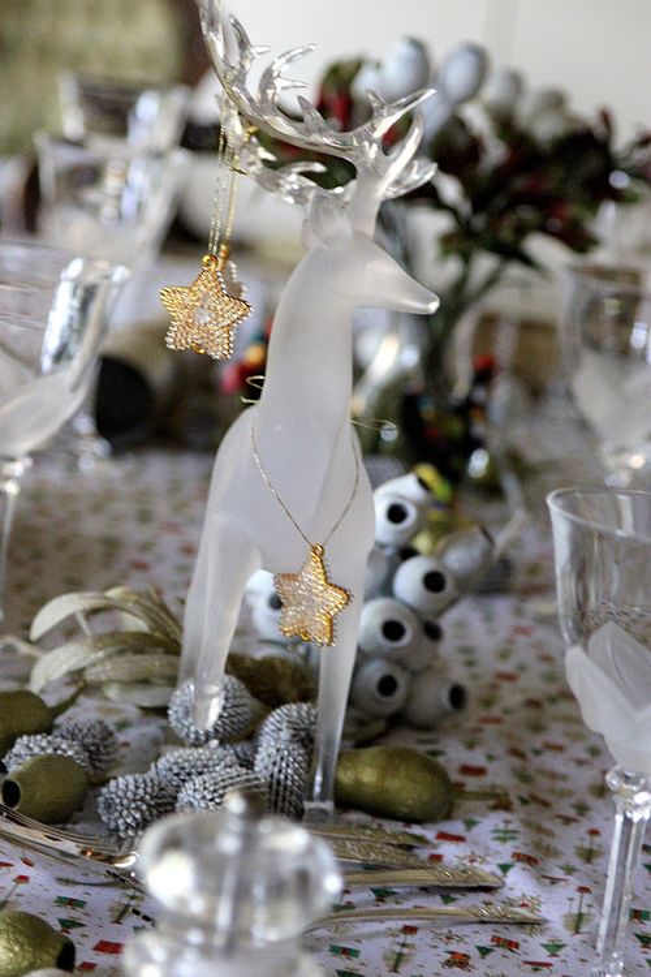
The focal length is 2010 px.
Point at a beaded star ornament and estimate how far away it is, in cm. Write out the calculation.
Location: (218, 271)
Edge pixels: (199, 352), (228, 99)
Size in the image = √((228 - 199)² + (352 - 99)²) = 255 px
True size ≈ 7.8 cm
Depth = focal length × true size / size in the image = 2010 × 7.8 / 255 = 61.5 cm
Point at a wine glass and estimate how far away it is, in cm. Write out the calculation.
Location: (106, 220)
Edge pixels: (90, 468), (111, 137)
Size in the image = √((111 - 90)² + (468 - 137)²) = 332 px
True size ≈ 18.5 cm
Depth = focal length × true size / size in the image = 2010 × 18.5 / 332 = 112.0 cm
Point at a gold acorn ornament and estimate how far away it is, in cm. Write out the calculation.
Location: (393, 783)
Edge pixels: (336, 773), (452, 795)
Size in the image = √((452 - 336)² + (795 - 773)²) = 118 px
True size ≈ 3.8 cm
Depth = focal length × true size / size in the image = 2010 × 3.8 / 118 = 64.7 cm
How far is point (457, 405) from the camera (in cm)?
103.7
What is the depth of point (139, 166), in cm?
112.0
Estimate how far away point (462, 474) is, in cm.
104.7
